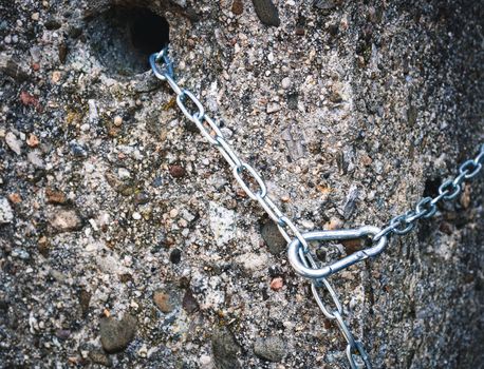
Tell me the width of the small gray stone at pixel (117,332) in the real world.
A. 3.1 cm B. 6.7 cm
A
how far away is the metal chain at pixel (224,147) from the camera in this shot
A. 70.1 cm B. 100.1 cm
A
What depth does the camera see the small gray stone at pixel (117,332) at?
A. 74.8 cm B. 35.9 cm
A
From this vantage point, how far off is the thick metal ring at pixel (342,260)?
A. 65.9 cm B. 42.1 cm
A
